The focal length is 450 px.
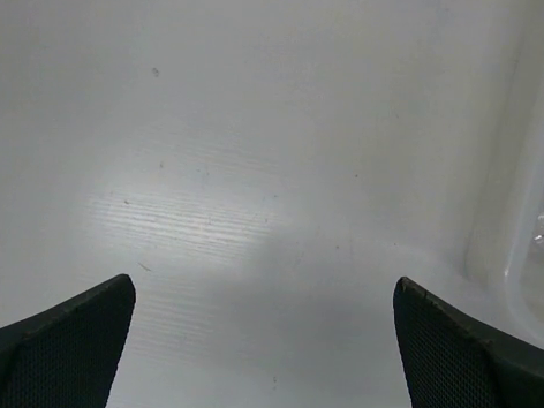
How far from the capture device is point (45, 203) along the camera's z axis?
386 mm

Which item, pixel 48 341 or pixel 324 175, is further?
pixel 324 175

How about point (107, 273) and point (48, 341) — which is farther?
point (107, 273)

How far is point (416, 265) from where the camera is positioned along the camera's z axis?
38.6 centimetres

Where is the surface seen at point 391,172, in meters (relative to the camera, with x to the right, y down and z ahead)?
(0.104, -0.027, 0.394)

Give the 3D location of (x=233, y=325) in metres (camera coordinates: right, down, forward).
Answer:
(-0.033, 0.103, 0.379)

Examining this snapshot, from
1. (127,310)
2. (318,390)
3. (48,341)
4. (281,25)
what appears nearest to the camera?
(48,341)

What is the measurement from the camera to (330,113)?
398 millimetres

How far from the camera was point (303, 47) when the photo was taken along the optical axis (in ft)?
1.325

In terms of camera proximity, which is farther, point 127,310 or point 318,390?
point 318,390

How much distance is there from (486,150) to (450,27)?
115 mm

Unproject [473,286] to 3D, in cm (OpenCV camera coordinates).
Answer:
(17.5, 7.2, 38.5)

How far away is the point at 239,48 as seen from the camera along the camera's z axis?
0.403 meters

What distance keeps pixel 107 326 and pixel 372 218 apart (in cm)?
29.7

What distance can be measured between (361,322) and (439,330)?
0.291m

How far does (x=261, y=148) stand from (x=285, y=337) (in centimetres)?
16.3

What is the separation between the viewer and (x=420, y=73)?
403 mm

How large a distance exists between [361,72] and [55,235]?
11.74 inches

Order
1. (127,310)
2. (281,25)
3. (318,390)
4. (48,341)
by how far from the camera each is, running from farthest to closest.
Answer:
1. (281,25)
2. (318,390)
3. (127,310)
4. (48,341)

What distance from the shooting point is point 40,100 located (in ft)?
1.299

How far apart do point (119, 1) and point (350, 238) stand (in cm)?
28.8

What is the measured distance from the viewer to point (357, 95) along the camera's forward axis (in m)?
0.400

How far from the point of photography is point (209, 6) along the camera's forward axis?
40.6cm
